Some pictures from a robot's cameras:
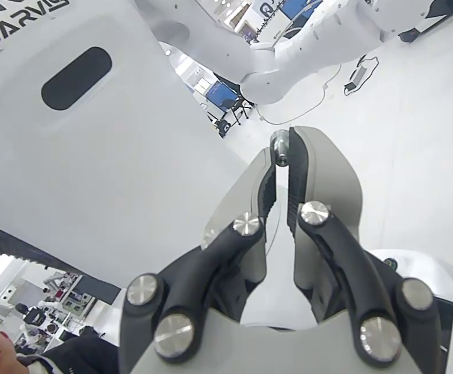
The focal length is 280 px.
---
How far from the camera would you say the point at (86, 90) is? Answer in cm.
24.3 cm
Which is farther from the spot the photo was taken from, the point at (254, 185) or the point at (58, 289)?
The point at (58, 289)
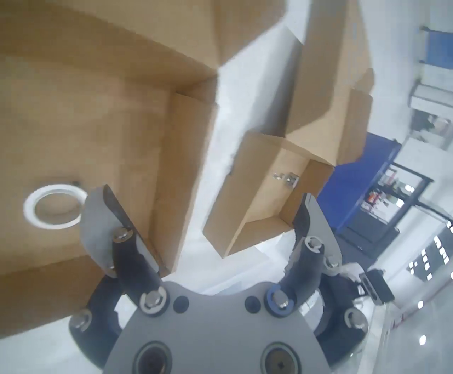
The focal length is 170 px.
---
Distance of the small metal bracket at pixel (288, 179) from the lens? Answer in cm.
44.4 cm
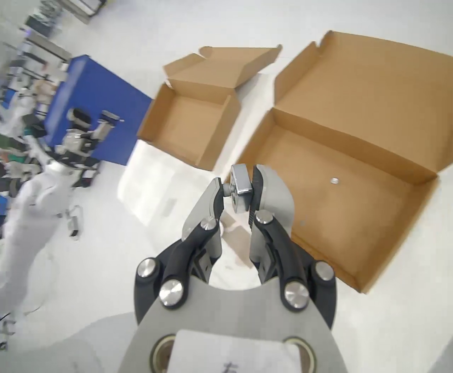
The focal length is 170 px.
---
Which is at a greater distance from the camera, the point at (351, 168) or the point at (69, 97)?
The point at (69, 97)
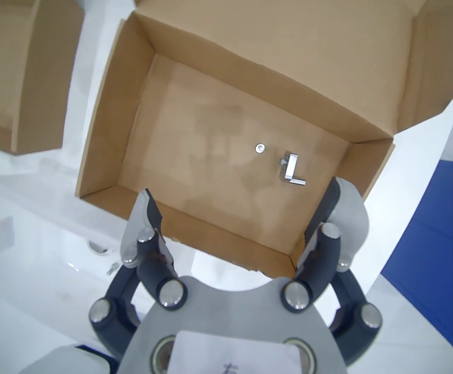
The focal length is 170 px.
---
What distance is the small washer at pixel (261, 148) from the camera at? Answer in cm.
24.3 cm
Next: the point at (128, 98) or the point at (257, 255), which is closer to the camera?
The point at (128, 98)
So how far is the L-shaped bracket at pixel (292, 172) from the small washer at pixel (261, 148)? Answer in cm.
5.4 cm
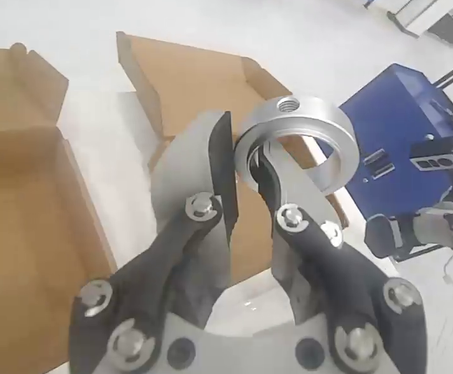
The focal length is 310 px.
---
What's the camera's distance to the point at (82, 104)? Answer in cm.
46.6 cm
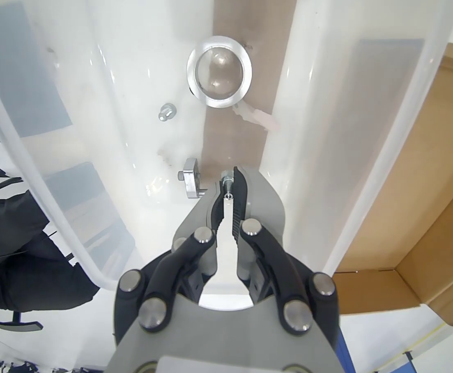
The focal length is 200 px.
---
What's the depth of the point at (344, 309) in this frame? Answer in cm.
28.1 cm
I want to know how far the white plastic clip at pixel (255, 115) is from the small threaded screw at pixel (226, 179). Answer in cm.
8.4 cm
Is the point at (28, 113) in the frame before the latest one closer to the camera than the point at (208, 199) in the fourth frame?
Nope
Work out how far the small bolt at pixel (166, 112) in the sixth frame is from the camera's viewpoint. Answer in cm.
16.7 cm
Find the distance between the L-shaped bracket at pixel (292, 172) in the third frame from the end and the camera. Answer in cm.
22.8 cm
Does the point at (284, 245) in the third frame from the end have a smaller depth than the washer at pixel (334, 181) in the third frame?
Yep
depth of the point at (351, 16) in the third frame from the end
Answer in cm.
18.2 cm
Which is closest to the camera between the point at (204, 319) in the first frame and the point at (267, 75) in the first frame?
The point at (204, 319) in the first frame
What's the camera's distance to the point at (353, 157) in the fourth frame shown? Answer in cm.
23.4 cm
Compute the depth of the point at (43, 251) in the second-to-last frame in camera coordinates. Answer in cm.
36.1 cm
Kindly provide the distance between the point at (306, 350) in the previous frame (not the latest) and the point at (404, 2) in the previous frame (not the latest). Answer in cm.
650.2 cm
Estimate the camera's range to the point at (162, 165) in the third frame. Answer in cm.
59.5 cm
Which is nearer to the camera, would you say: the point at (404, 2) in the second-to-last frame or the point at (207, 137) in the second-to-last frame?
The point at (207, 137) in the second-to-last frame
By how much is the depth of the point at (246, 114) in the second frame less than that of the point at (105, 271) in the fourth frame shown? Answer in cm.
5.1 cm
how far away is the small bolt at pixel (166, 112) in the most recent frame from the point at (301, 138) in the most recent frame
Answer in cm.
12.9 cm
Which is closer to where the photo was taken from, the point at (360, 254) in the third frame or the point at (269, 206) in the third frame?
The point at (269, 206) in the third frame
